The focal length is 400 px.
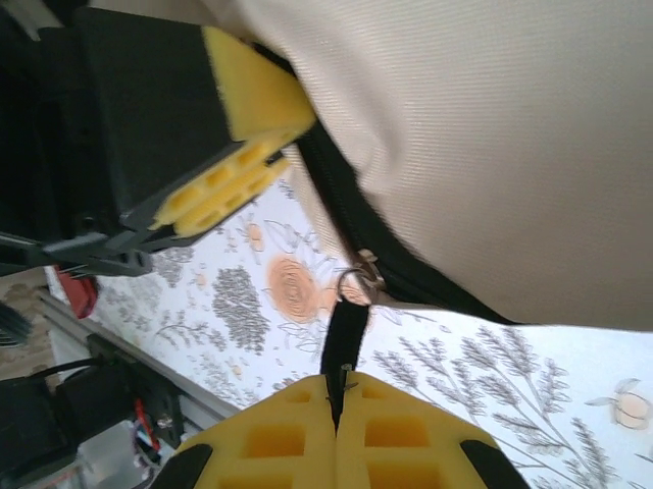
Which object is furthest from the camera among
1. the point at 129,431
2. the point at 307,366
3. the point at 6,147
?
the point at 129,431

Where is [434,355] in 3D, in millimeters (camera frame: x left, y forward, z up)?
(-48, 181, -50)

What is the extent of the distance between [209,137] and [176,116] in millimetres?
10

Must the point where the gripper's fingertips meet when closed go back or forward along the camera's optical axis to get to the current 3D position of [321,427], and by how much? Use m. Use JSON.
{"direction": "back", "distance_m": 0.026}

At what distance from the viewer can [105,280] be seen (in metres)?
0.420

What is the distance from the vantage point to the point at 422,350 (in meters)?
0.184

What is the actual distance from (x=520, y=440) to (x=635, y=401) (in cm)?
4.7

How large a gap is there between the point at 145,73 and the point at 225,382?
0.841 ft

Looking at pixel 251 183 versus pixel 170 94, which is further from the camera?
pixel 251 183

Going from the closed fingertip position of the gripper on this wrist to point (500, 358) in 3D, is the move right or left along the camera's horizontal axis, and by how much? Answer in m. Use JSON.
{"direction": "right", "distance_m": 0.068}

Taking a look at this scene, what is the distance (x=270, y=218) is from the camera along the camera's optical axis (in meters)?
0.230

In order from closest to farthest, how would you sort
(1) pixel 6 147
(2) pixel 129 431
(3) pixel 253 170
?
(1) pixel 6 147, (3) pixel 253 170, (2) pixel 129 431

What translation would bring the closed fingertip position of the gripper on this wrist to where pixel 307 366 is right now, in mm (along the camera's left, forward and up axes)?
(14, 147, -38)

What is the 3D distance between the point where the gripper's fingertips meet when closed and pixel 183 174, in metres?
0.066

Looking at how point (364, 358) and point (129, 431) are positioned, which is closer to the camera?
point (364, 358)

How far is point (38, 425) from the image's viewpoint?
0.344 meters

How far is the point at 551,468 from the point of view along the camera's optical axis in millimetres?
158

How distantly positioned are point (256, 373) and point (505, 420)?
0.168 metres

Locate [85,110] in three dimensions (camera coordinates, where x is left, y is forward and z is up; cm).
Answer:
(6.6, 10.6, 3.6)

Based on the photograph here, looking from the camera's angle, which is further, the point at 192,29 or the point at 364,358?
the point at 364,358

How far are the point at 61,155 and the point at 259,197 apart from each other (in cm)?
12.8

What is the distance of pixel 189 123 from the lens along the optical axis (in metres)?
0.104

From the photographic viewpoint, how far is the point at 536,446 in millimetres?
160

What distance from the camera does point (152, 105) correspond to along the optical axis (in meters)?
0.103

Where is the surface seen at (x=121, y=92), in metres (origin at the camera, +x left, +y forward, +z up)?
(0.054, 0.102, 0.039)

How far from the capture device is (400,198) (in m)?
0.131

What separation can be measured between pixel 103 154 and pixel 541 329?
6.15 inches
